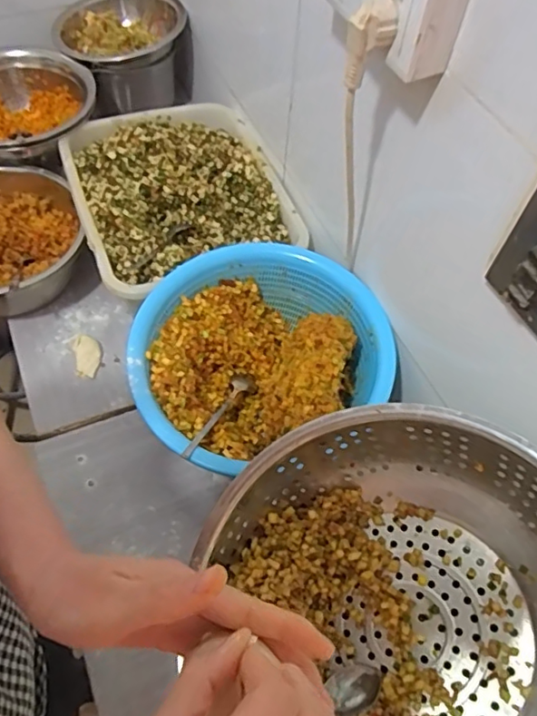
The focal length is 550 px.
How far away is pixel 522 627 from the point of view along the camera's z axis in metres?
0.521

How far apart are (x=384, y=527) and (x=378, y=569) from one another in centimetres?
4.7

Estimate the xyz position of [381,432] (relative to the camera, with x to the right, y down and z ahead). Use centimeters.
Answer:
(11.9, 7.9, 58.0)

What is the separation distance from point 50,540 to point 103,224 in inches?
23.03

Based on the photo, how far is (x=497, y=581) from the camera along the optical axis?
0.542 metres

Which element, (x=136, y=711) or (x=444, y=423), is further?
(x=136, y=711)

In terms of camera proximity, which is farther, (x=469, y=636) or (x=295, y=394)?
(x=295, y=394)

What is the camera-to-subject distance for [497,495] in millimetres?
541

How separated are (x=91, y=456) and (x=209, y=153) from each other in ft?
1.710

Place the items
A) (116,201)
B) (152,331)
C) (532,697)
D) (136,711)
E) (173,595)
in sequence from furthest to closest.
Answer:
(116,201)
(152,331)
(136,711)
(532,697)
(173,595)

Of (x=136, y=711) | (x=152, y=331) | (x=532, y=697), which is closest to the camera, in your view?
(x=532, y=697)

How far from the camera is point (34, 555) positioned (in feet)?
0.992

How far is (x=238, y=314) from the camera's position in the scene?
0.769 m

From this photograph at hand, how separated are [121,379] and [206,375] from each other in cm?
14.7

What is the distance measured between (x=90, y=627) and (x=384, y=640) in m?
0.394

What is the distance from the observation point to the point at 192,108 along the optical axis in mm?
983

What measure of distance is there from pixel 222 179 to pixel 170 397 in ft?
1.379

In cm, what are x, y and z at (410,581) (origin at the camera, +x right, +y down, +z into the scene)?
(14.9, 23.4, 56.9)

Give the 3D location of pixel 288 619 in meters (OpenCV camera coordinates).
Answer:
(0.010, 0.133, 0.274)

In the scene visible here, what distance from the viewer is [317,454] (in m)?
0.582

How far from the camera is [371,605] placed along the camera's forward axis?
22.37 inches

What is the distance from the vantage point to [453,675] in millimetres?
525

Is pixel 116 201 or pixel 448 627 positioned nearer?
pixel 448 627
